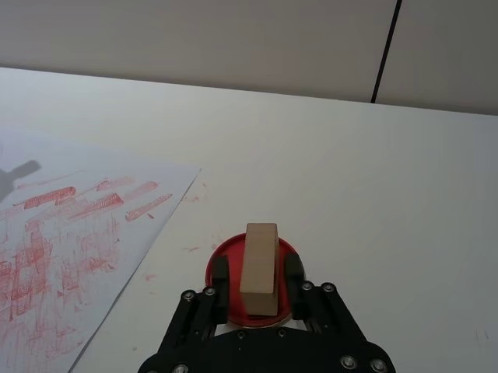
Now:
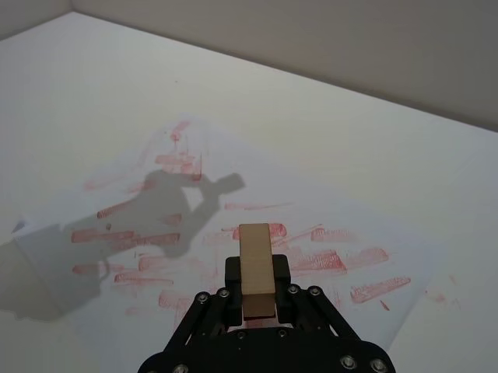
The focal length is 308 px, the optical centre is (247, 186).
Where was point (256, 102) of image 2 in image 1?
[54, 103]
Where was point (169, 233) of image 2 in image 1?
out of view
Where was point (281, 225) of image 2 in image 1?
[71, 187]
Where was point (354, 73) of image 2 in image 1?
[136, 66]
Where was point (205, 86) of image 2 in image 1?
[2, 99]
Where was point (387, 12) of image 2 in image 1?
[135, 11]
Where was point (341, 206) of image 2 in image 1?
[124, 161]
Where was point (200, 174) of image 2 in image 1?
out of view
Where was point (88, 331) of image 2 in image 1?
out of view
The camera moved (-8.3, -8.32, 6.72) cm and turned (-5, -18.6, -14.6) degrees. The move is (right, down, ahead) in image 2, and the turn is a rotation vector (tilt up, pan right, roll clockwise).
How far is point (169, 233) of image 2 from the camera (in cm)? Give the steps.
Same point in image 1: out of view, so can't triangulate
Estimated depth ≈ 24.8 cm
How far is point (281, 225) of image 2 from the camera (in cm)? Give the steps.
Same point in image 1: (71, 187)
Lens distortion: small
Corrected for the turn = (71, 187) rotated by (5, 18.6, 14.6) degrees = (192, 134)
Shift in y = 134 − 225 = -91 px
Pixels from centre = 134 − 186 = -52 px
Depth = (focal length × move down − pixels from centre × move ahead) / shift = (308 × (-8.32) − (-52) × 6.72) / (-91) = (-2562.56 − (-349.44)) / (-91) = -2213.12 / (-91) = 24.3 cm
